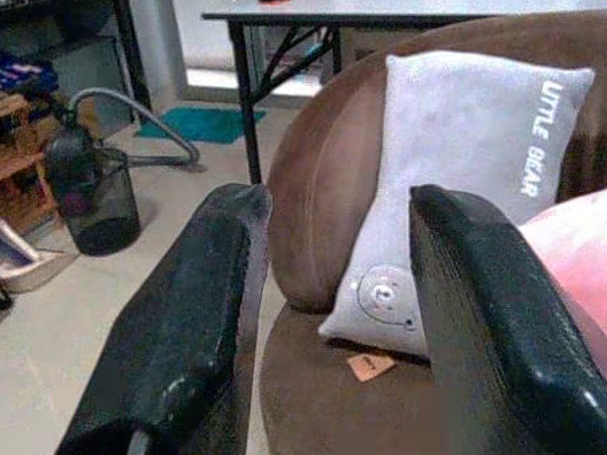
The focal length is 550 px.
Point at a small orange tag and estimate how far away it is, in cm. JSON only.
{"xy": [365, 365], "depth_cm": 67.1}
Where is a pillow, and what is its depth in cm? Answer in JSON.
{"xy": [476, 124], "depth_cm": 67.5}
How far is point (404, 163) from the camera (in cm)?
70.6
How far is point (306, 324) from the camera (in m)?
0.770
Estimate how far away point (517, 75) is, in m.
0.688
